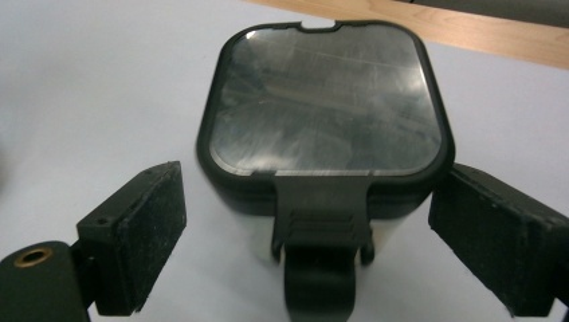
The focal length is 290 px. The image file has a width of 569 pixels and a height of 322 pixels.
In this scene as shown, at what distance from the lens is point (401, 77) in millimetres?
89

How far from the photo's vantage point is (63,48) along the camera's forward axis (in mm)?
263

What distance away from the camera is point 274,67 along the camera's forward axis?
96 mm

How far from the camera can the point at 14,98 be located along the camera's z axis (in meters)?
0.231

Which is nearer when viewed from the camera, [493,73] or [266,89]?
[266,89]

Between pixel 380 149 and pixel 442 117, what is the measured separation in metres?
0.021

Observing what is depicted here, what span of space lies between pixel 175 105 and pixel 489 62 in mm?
237

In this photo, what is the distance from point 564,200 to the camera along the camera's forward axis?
0.154 metres

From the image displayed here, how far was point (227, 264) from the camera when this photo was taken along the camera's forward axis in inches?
5.90

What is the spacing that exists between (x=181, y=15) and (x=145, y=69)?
0.255 ft

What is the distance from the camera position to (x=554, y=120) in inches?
7.20

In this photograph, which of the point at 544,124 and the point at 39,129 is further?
the point at 39,129

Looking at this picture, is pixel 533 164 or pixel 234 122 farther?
pixel 533 164

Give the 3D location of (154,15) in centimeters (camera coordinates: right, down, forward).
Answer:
(-12.6, -14.2, 28.4)

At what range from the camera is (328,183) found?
0.073m

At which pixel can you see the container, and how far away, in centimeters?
[325,101], 8.7 centimeters

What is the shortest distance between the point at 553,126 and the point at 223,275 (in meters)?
0.216

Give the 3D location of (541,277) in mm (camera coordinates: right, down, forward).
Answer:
(54, 25, 61)
